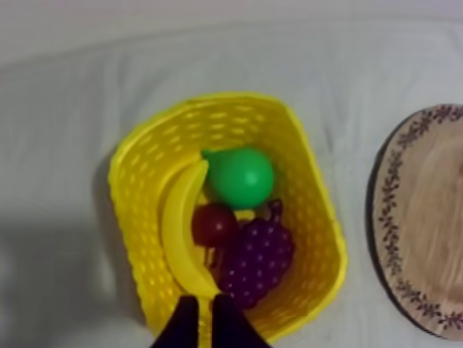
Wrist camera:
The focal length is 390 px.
Query: Looking at the picture, what's the actual width of the green pear near (241, 176) (centimetres)?
Result: roughly 7.2 cm
Query: From the camera's point of view, is the curved yellow toy banana near (185, 231) or the yellow woven basket near (299, 147) farther away?
Result: The more distant is the curved yellow toy banana.
